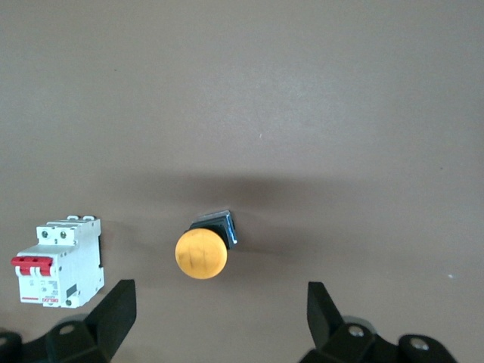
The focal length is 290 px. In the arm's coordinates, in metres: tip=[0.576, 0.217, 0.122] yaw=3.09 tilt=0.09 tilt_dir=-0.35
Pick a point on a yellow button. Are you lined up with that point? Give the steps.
Yellow button: at (200, 251)
Going straight down, the gripper lands at: (242, 231)
Offset right in the picture ~ -0.024 m
Offset up in the picture ~ 0.005 m (measured parallel to the ground, though from here the point appears below the landing spot)
Picture right, in the arm's axes = (cos(yaw), sin(yaw)) = (cos(3.09), sin(3.09)) = (-0.999, 0.052)
Picture up, in the arm's axes = (-sin(yaw), cos(yaw)) = (-0.052, -0.999)
Move = offset right * picture right + offset up * picture up = -0.024 * (-0.999, 0.052) + 0.005 * (-0.052, -0.999) = (0.024, -0.006) m
New position = tip + move = (0.576, 0.217) + (0.024, -0.006) = (0.600, 0.211) m
Length of the move = sqrt(0.024**2 + (-0.006)**2) = 0.025 m
Lined up (within 0.02 m)? 0.025 >= 0.02, so no
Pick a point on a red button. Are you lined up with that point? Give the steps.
Red button: at (24, 262)
Going straight down, the gripper lands at: (242, 231)
Offset right in the picture ~ -0.172 m
Offset up in the picture ~ -0.010 m
Picture right, in the arm's axes = (cos(yaw), sin(yaw)) = (cos(3.09), sin(3.09)) = (-0.999, 0.052)
Picture up, in the arm's axes = (-sin(yaw), cos(yaw)) = (-0.052, -0.999)
Move = offset right * picture right + offset up * picture up = -0.172 * (-0.999, 0.052) + (-0.010) * (-0.052, -0.999) = (0.172, 0.001) m
New position = tip + move = (0.576, 0.217) + (0.172, 0.001) = (0.748, 0.218) m
Length of the move = sqrt(0.172**2 + 0.001**2) = 0.172 m
Lined up (within 0.02 m)? 0.172 >= 0.02, so no
